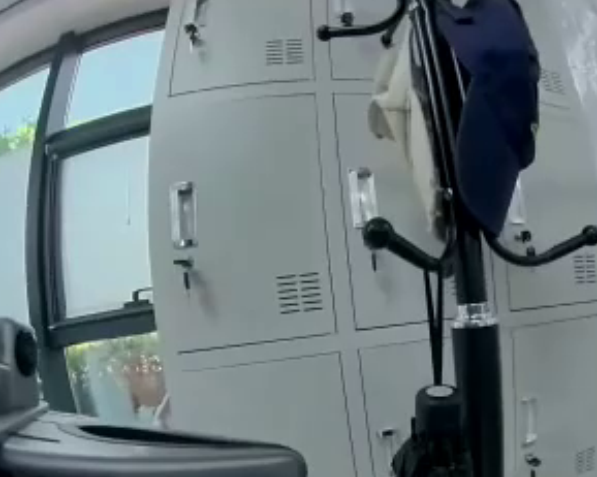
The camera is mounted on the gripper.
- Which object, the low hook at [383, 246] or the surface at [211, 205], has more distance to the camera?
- Of the low hook at [383, 246] and the surface at [211, 205], the more distant from the viewpoint is the surface at [211, 205].
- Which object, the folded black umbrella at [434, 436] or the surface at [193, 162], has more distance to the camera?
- Of the folded black umbrella at [434, 436] and the surface at [193, 162], the more distant from the viewpoint is the surface at [193, 162].
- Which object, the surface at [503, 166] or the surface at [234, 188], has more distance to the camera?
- Of the surface at [503, 166] and the surface at [234, 188], the more distant from the viewpoint is the surface at [234, 188].
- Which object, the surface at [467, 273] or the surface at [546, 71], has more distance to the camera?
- Of the surface at [467, 273] and the surface at [546, 71], the more distant from the viewpoint is the surface at [546, 71].
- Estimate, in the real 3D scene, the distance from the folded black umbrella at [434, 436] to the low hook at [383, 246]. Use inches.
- Taking depth into account, the folded black umbrella at [434, 436] and the low hook at [383, 246] are 6.2 inches apart.
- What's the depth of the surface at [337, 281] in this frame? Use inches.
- The z-distance from the camera to the surface at [337, 281] is 19.2 inches.
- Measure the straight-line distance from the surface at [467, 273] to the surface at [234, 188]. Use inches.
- The 3D distance between the surface at [467, 273] and the surface at [234, 188] comes to 15.2 inches.
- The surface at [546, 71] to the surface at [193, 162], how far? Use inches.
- Going straight from the surface at [546, 71] to the surface at [193, 162] covers 30.2 inches.
